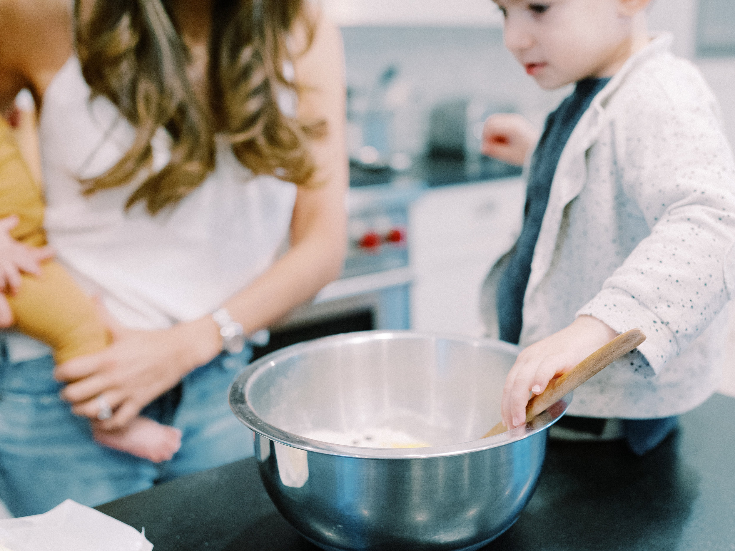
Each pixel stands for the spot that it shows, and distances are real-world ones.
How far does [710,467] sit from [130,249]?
75 cm

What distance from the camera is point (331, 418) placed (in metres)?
0.65

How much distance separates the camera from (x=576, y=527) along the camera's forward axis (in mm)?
502

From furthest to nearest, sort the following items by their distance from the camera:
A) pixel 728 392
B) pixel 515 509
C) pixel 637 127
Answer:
pixel 728 392 > pixel 637 127 > pixel 515 509

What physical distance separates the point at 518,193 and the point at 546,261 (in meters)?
1.66

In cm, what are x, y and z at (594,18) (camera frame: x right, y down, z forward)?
(22, -25, 59)

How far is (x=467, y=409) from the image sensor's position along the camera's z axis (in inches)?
25.1

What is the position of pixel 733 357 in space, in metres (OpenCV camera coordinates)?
(1.52, 0.34, 2.53)

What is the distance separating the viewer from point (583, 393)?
626 millimetres

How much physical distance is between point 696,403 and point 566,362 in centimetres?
26

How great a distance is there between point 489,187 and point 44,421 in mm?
1674

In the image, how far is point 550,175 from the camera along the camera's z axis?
669 millimetres

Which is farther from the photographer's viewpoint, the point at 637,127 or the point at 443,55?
the point at 443,55

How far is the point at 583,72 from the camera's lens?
0.64 meters

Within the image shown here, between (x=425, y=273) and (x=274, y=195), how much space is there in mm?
1174

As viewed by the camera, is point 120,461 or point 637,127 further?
point 120,461

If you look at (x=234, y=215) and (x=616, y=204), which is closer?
(x=616, y=204)

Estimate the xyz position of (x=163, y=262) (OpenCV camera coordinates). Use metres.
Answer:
(-0.29, -0.02, 0.86)

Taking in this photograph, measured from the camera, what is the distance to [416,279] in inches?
78.7

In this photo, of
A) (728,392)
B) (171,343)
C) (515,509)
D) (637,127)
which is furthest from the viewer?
(728,392)

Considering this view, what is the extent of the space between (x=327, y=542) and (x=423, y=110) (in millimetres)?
2358

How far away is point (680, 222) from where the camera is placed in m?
0.49

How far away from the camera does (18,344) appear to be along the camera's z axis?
0.79m
